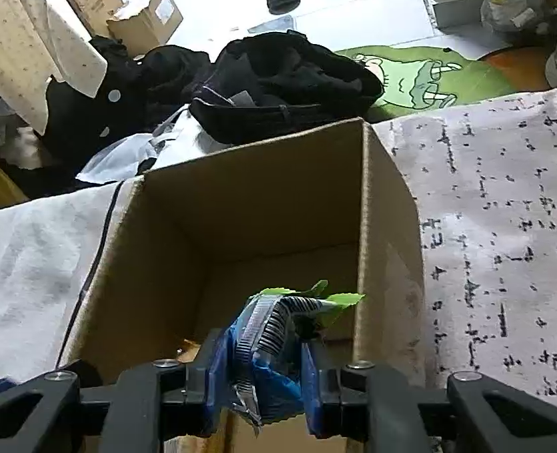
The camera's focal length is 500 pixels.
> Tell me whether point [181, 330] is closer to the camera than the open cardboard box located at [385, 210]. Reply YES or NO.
NO
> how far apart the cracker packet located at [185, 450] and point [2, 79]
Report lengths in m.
1.044
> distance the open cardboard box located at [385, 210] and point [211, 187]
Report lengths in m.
0.118
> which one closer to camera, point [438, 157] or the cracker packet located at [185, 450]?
cracker packet located at [185, 450]
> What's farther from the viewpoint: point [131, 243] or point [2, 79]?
point [2, 79]
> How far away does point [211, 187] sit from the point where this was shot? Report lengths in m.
0.302
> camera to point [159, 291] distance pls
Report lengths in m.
0.304
